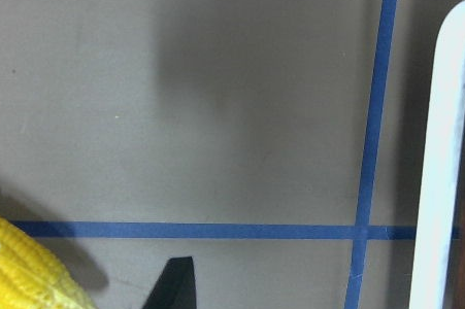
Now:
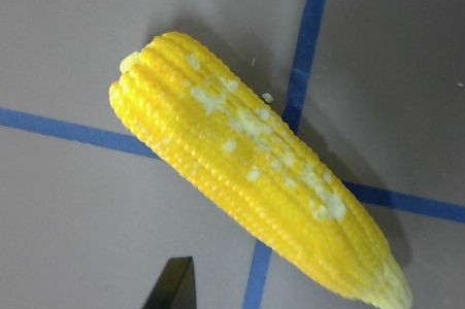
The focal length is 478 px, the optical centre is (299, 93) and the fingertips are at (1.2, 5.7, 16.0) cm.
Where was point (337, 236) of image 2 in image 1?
out of view
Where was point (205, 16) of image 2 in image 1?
out of view
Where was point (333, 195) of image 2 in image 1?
out of view
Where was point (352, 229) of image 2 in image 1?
[7, 263]
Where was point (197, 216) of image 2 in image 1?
out of view
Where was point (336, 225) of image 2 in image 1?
out of view
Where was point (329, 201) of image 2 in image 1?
out of view
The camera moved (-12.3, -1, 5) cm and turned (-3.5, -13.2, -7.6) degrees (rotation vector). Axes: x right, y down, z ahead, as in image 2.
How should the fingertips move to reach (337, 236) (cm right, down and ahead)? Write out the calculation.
Match in image 1: out of view, so can't triangulate
Depth by eye ≈ 22.3 cm
Right of the camera = (x − centre x) × depth ÷ focal length = (337 − 299) × 22.3 ÷ 478 = 1.8 cm
Down from the camera = (y − centre y) × depth ÷ focal length = (236 − 93) × 22.3 ÷ 478 = 6.7 cm
Offset = (right, down, depth) − fingertips = (1.8, 6.7, 22.3) − (1.2, 5.7, 16.0) = (0.6, 1.0, 6.3) cm
Would closing now pinch that exact spot? no
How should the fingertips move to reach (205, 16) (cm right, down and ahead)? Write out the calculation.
Match in image 1: out of view, so can't triangulate
Depth by eye ≈ 24.4 cm
Right of the camera = (x − centre x) × depth ÷ focal length = (205 − 299) × 24.4 ÷ 478 = -4.8 cm
Down from the camera = (y − centre y) × depth ÷ focal length = (16 − 93) × 24.4 ÷ 478 = -3.9 cm
Offset = (right, down, depth) − fingertips = (-4.8, -3.9, 24.4) − (1.2, 5.7, 16.0) = (-6.0, -9.6, 8.4) cm
Would closing now pinch that exact spot? no
